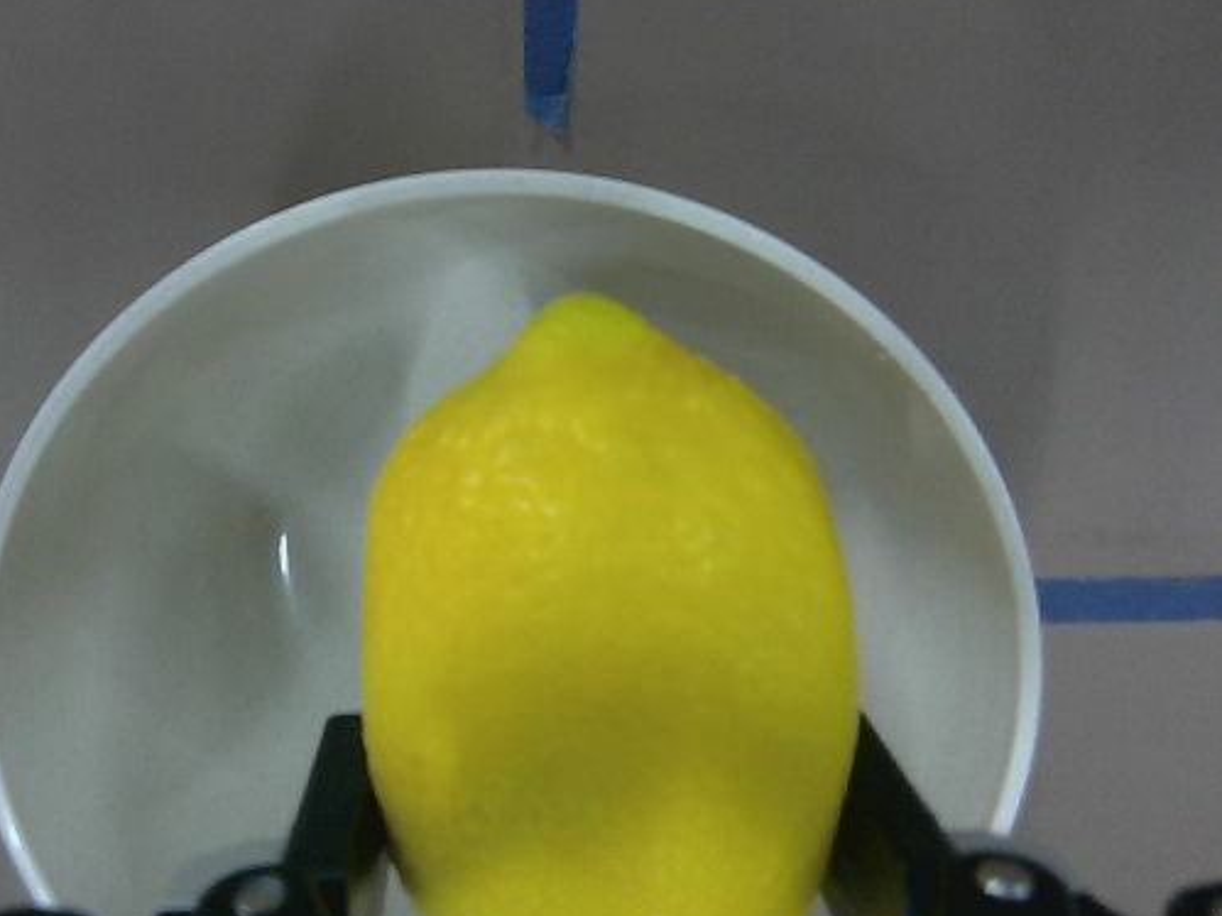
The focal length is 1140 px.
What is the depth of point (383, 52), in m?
0.210
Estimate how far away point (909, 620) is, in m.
0.185
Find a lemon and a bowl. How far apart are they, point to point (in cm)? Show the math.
Lemon: at (611, 679), depth ≈ 12.7 cm
Bowl: at (165, 623), depth ≈ 19.7 cm
Gap across the image ≈ 7.2 cm
Depth gap = 19.7 - 12.7 = 7.0 cm
Total distance = √(gap across the image² + depth gap²) = √(7.2² + 7.0²) = 10.0 cm
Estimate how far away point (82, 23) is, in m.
0.210
